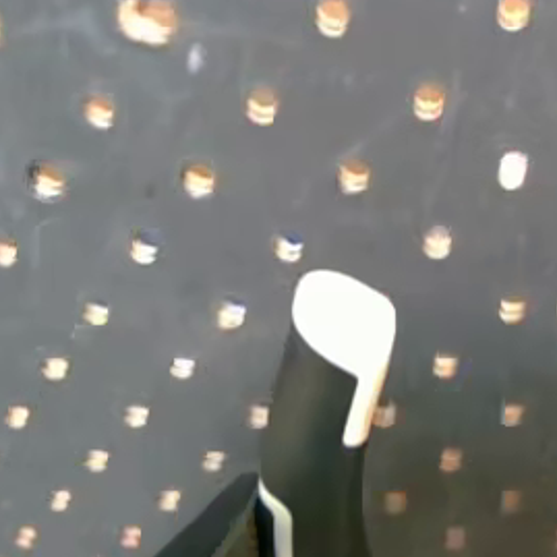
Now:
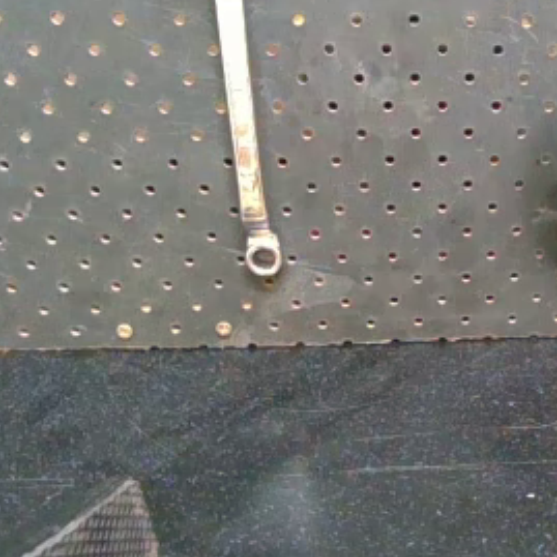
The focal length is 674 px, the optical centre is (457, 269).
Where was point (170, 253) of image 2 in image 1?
out of view
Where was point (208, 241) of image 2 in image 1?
out of view
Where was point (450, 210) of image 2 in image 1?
out of view
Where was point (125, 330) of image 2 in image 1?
out of view
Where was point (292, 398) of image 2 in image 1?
out of view
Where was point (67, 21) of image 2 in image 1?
out of view
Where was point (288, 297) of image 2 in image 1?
out of view
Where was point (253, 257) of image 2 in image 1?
out of view
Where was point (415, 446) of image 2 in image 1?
out of view
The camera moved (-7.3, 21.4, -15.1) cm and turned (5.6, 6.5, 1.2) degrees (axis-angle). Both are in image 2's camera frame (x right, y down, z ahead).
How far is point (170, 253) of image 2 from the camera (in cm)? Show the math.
Match in image 1: out of view, so can't triangulate
Estimated depth: about 34.4 cm
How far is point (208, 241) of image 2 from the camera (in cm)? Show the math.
Match in image 1: out of view, so can't triangulate
Estimated depth: about 34.3 cm
